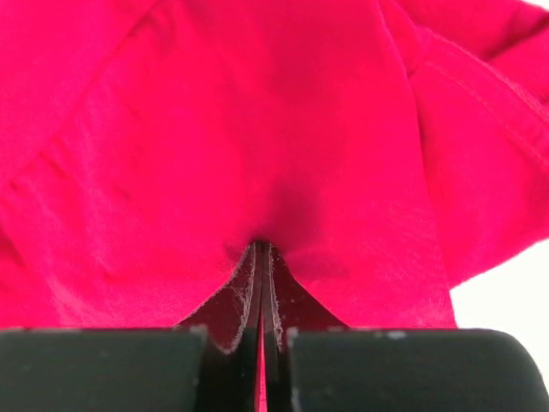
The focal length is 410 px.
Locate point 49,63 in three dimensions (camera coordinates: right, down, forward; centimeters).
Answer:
(-7.4, -4.7, 13.0)

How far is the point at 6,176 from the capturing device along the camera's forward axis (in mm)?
143

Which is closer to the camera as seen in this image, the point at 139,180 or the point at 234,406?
the point at 234,406

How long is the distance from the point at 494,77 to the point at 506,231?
5.1 centimetres

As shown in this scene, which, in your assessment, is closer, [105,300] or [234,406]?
[234,406]

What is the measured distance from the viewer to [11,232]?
151mm

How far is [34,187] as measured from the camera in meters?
0.144

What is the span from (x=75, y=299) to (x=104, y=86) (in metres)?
0.081

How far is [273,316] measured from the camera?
0.085 metres

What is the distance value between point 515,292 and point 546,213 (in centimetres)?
3.7

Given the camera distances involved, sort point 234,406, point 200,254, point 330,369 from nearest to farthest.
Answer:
point 330,369 → point 234,406 → point 200,254

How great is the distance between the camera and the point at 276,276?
11.1cm

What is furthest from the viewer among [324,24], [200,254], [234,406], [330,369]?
[200,254]

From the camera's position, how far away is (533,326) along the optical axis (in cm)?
15.8

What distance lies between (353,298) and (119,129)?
0.100 metres

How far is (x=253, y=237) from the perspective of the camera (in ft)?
0.462

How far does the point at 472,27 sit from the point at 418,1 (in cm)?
1.9

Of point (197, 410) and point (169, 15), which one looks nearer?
point (197, 410)

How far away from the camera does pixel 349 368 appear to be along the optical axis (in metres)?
0.032

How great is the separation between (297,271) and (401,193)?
0.146 feet

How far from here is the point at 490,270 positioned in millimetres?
151

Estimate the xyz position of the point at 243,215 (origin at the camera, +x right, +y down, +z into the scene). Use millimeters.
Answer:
(-11, 3, 138)

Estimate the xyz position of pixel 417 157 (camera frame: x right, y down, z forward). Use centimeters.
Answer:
(4.6, -1.6, 13.2)
